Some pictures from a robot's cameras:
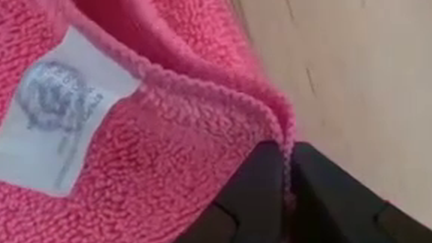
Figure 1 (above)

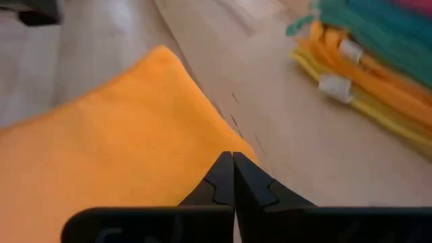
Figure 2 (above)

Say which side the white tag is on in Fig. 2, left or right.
Right.

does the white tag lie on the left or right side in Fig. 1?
Left.

